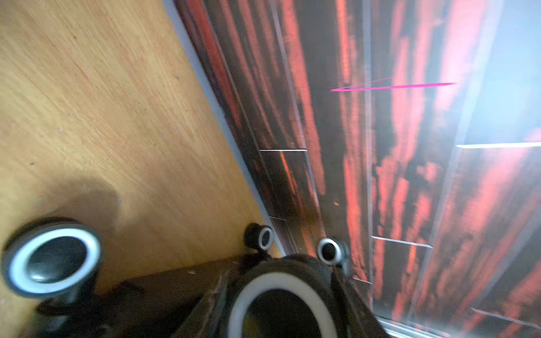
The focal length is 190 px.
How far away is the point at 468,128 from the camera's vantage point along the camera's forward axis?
24.3cm

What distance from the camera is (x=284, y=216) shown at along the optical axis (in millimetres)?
538

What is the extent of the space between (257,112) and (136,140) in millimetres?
201

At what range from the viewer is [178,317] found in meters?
0.204

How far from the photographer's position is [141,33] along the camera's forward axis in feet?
0.853

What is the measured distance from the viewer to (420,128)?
0.267 m

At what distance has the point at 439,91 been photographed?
23.6 centimetres

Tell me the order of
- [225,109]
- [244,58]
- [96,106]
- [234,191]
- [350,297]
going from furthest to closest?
[234,191], [225,109], [244,58], [96,106], [350,297]

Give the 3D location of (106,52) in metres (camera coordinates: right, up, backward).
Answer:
(-0.200, 0.131, -0.226)

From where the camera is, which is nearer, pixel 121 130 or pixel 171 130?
pixel 121 130

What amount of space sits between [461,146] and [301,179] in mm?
261

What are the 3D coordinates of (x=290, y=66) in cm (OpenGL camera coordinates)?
(2.8, 14.8, -29.2)

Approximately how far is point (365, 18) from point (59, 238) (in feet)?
1.228

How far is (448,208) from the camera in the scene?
1.042ft

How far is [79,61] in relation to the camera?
20.6 centimetres

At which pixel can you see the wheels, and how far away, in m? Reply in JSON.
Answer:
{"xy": [52, 260], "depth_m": 0.160}

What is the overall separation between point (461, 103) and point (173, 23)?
1.385ft

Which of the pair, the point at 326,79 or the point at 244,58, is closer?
the point at 326,79
